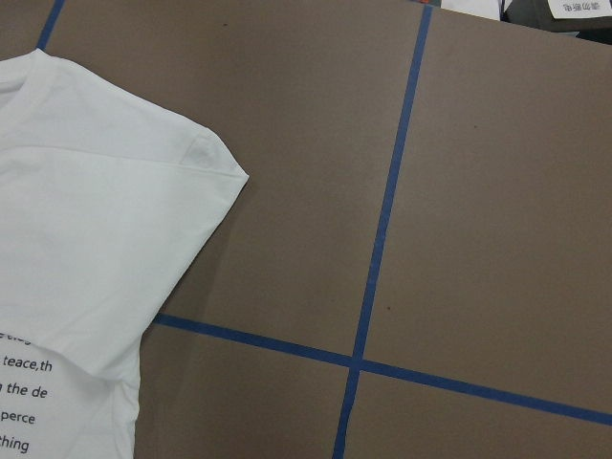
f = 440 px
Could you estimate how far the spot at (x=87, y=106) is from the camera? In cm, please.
Maybe 45.9 cm.
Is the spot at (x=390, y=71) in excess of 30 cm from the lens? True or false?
true
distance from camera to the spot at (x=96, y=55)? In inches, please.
The camera is 18.7 in from the spot at (x=96, y=55).
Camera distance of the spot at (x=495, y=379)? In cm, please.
Somewhere near 41.3 cm.
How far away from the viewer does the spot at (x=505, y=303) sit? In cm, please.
Depth: 42.9 cm.
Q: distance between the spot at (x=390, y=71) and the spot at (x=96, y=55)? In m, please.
Around 0.319 m.
